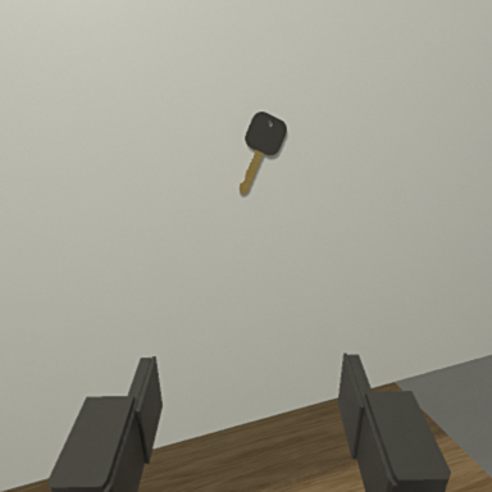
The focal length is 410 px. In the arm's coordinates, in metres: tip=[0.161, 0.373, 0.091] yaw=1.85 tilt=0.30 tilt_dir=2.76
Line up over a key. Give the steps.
Key: pixel (262, 142)
Where the gripper would land: (208, 267)
Offset right in the picture ~ 0.040 m
Offset up in the picture ~ 0.088 m
Picture right, in the arm's axes = (cos(yaw), sin(yaw)) = (cos(1.85), sin(1.85)) = (-0.276, 0.961)
Picture up, in the arm's axes = (-sin(yaw), cos(yaw)) = (-0.961, -0.276)
Move = offset right * picture right + offset up * picture up = 0.040 * (-0.276, 0.961) + 0.088 * (-0.961, -0.276) = (-0.096, 0.014) m
Target = tip + move = (0.161, 0.373) + (-0.096, 0.014) = (0.065, 0.387) m
Distance to move = sqrt((-0.096)**2 + 0.014**2) = 0.097 m
Lined up already (within 0.02 m)? 0.097 >= 0.02, so no
